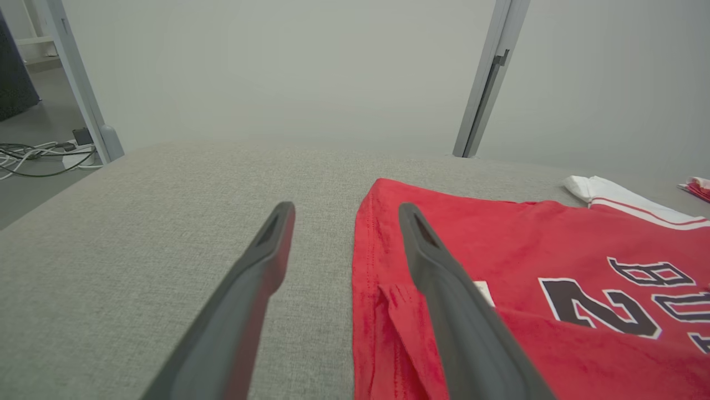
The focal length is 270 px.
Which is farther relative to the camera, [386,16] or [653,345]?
[386,16]

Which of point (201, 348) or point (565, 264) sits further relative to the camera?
point (565, 264)

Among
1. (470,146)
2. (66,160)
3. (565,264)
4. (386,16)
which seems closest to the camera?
(565,264)

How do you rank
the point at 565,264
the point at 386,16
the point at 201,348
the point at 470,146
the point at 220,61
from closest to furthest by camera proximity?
the point at 201,348, the point at 565,264, the point at 386,16, the point at 220,61, the point at 470,146

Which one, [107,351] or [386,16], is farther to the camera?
[386,16]

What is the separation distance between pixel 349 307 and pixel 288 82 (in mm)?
610

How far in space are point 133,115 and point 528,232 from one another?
95.7 centimetres

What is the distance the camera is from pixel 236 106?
70.7 cm

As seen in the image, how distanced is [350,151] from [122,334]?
0.348 metres

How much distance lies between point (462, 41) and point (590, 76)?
31.9cm

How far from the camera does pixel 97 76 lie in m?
0.688

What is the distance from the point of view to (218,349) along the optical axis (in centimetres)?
5.5

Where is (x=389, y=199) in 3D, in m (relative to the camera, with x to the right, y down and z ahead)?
(0.035, 0.009, 0.271)

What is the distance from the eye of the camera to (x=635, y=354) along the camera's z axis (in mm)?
158

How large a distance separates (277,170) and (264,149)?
0.304 feet

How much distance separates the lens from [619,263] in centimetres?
23.3

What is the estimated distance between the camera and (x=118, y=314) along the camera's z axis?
0.174 m

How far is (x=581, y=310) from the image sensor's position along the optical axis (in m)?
0.193

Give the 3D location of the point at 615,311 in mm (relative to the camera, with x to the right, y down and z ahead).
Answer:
(196, 92, 195)

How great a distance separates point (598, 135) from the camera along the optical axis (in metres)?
0.690

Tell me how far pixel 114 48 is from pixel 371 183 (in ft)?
2.527

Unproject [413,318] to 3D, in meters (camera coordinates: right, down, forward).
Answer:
(0.035, 0.078, 0.164)

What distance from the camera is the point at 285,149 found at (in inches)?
16.99
